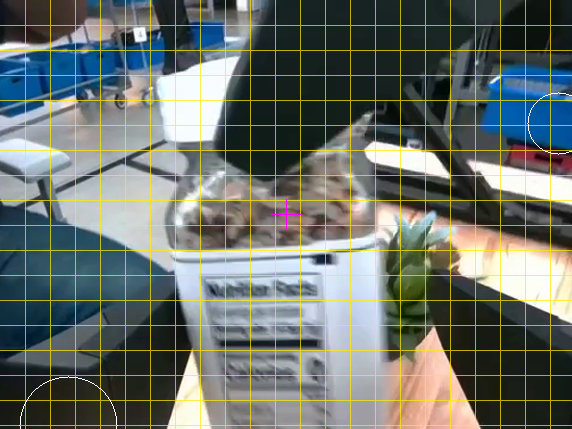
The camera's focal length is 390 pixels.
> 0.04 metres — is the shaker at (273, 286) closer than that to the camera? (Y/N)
N.
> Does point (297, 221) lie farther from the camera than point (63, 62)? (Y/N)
N.
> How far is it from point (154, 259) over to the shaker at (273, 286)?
1.606 metres.
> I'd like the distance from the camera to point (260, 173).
0.065 metres.
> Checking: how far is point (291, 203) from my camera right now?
0.069 metres.
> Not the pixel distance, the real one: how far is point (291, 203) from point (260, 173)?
0.008 metres.
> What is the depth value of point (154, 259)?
1.577 metres.
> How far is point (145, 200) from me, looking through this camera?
1.964 metres.
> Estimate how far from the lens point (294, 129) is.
0.060 metres.
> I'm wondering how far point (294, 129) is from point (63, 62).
3.328 metres.
